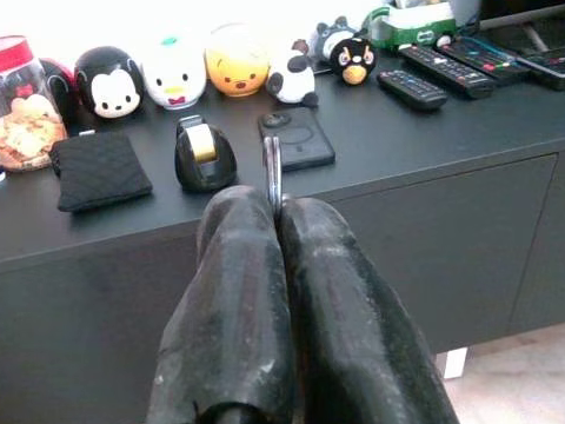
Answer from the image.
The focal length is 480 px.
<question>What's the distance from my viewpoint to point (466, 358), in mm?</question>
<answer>992</answer>
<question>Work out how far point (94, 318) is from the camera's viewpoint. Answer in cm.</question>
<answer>54.7</answer>
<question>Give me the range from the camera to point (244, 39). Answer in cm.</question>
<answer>73.6</answer>
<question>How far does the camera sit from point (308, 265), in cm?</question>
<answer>6.9</answer>
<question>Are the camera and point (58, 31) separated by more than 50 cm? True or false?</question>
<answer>True.</answer>
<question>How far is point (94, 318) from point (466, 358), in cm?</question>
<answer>76.6</answer>
